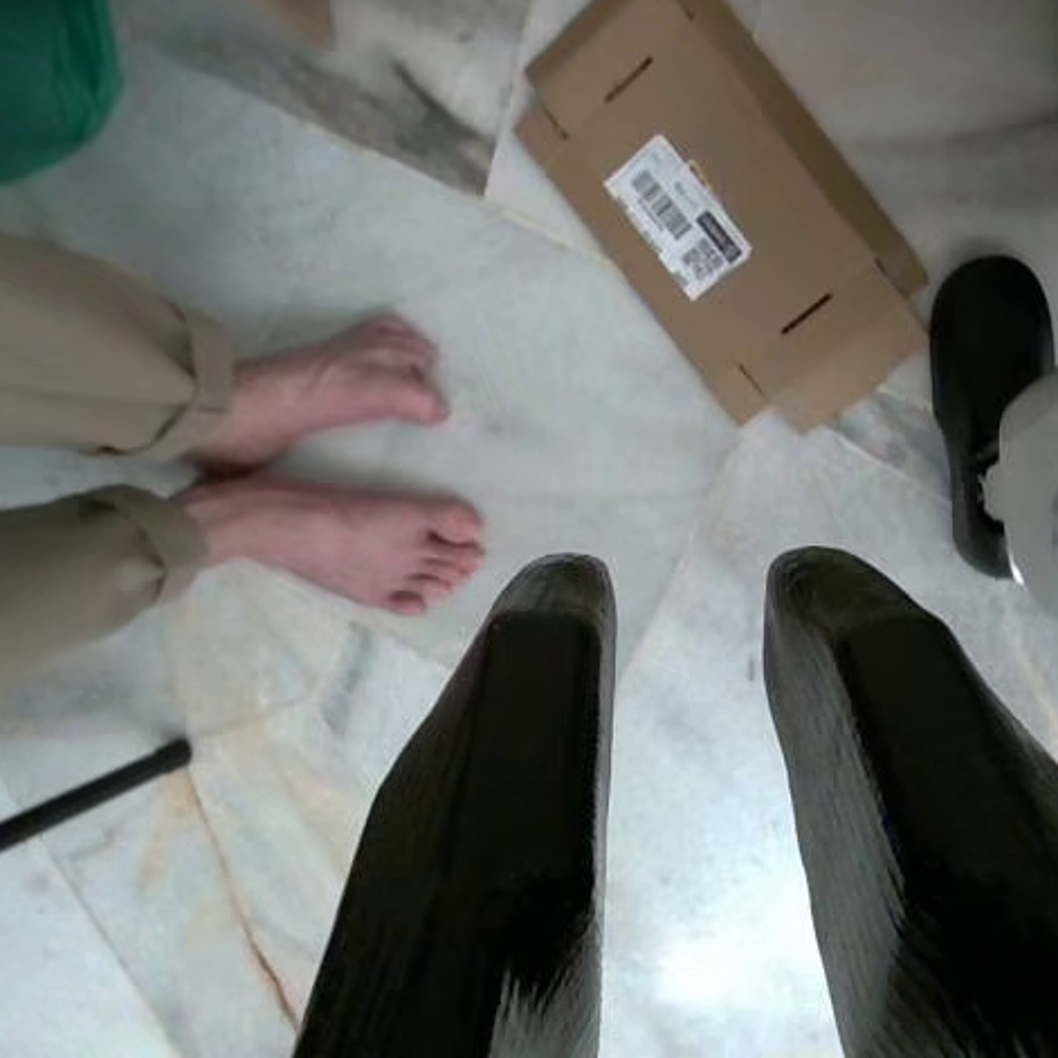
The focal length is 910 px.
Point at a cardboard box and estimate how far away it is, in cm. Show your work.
Pixel: (719, 194)
Opposite edges: (626, 277), (819, 127)
Apparent size = sqrt((819 - 626)^2 + (277 - 127)^2) = 244 px
True size: about 15.2 cm
Depth = focal length * true size / apparent size = 910 * 15.2 / 244 = 56.7 cm
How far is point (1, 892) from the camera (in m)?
0.85
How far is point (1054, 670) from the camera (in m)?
0.60
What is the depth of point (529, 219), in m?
0.62
